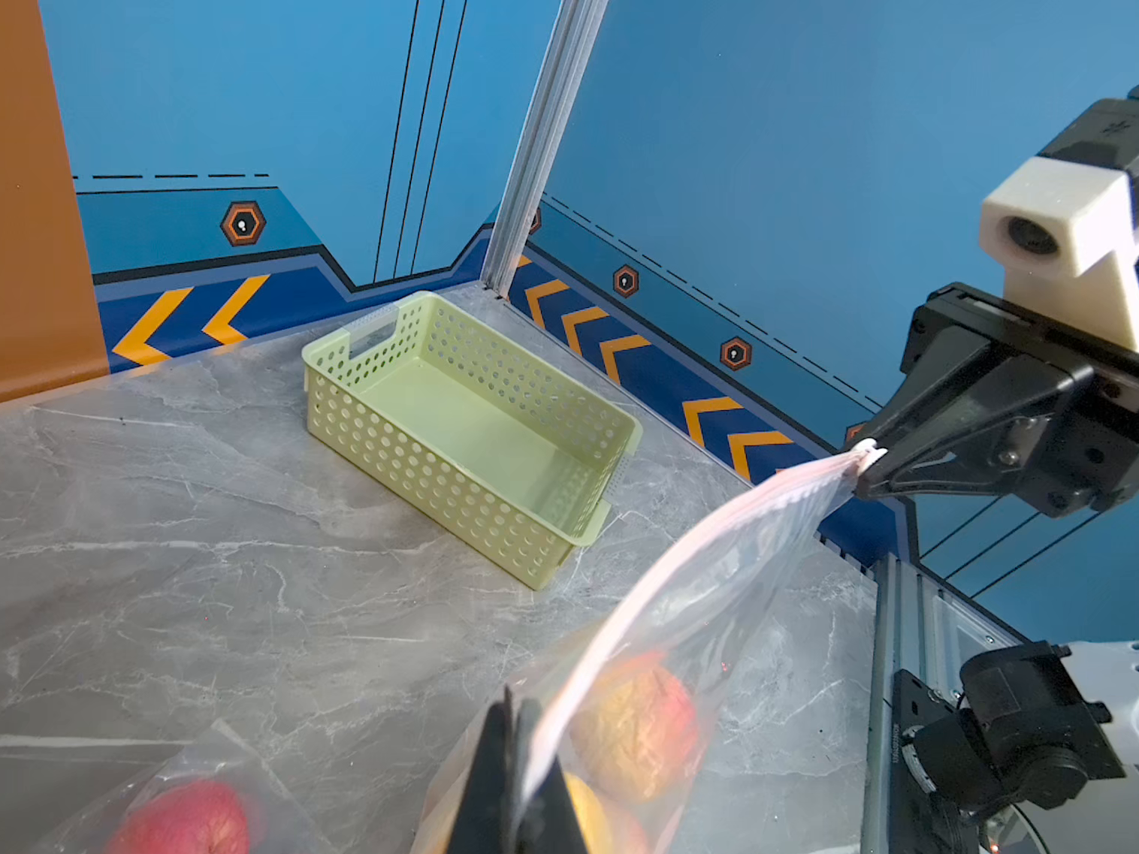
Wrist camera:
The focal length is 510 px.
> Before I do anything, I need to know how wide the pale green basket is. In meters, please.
0.299 meters
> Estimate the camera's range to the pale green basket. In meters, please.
0.586 meters
